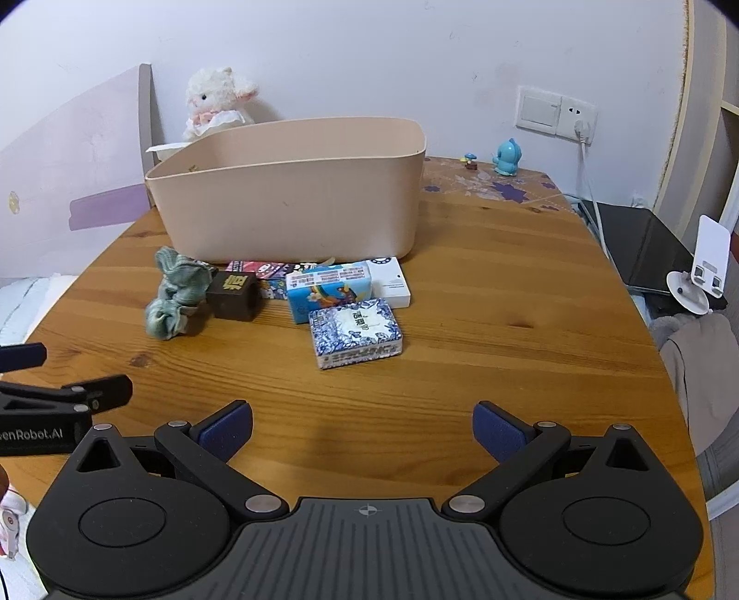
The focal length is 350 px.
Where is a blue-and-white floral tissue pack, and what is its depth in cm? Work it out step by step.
Position in the image: (358, 332)
Endpoints: (313, 341), (397, 324)
Size in the image = √((397 - 313)² + (341 - 324)²) = 86 px
Physical size ≈ 6.5 cm
Depth = focal length × physical size / size in the image = 350 × 6.5 / 86 = 26.5 cm
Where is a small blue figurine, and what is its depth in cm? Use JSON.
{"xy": [509, 153], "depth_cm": 53.7}
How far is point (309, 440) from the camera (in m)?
0.218
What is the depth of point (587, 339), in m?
0.277
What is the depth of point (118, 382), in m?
0.159
